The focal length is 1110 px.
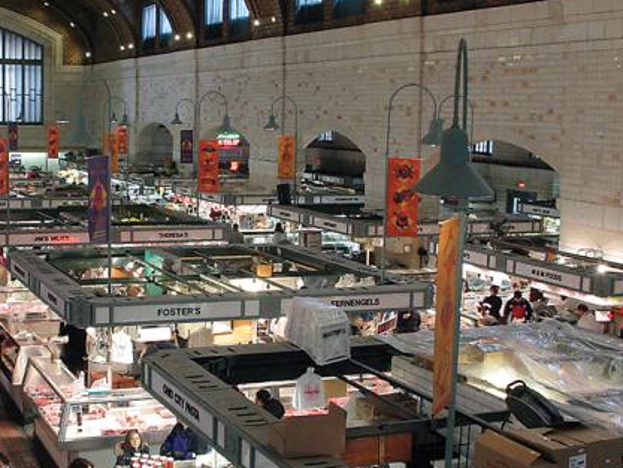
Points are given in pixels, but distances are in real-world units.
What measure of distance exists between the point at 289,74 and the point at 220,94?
4.77 meters

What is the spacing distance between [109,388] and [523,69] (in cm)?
1113

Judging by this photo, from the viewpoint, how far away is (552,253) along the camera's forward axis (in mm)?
17134

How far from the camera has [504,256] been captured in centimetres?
1594

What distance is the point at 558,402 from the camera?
6.71 meters

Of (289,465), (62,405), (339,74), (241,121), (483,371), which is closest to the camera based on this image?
(289,465)

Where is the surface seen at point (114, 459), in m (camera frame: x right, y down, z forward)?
(-2.08, 2.38, 11.51)

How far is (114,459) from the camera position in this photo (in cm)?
1151

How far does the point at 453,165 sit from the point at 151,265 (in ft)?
28.0

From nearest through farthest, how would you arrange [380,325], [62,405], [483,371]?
[483,371] → [62,405] → [380,325]

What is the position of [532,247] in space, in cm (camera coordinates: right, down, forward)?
(350, 22, 1785)

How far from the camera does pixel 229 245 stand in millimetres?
15402

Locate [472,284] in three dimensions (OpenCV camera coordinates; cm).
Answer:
(279, 88, 1937)

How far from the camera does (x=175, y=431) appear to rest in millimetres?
10322

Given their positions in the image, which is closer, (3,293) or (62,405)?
(62,405)

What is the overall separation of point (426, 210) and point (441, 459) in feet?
57.7

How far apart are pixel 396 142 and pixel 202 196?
14.7 ft

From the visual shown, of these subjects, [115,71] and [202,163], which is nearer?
[202,163]

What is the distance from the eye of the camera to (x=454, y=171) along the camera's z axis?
5.72m

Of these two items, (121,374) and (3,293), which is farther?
(3,293)

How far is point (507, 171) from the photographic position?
30.4 meters

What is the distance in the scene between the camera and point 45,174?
111 feet

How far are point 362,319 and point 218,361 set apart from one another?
9.00 meters
